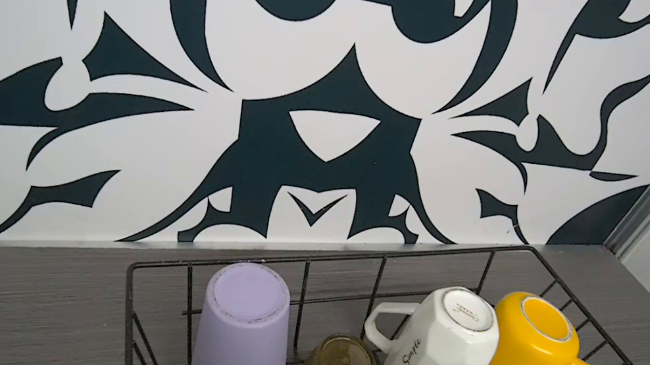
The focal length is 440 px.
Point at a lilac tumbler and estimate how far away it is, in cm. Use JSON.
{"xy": [241, 339], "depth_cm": 30.6}
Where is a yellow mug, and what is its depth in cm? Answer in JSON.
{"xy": [539, 345], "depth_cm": 39.9}
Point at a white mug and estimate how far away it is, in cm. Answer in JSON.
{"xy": [443, 348], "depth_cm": 37.1}
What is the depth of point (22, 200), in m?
0.506
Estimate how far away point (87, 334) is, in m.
0.443
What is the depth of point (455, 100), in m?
0.566
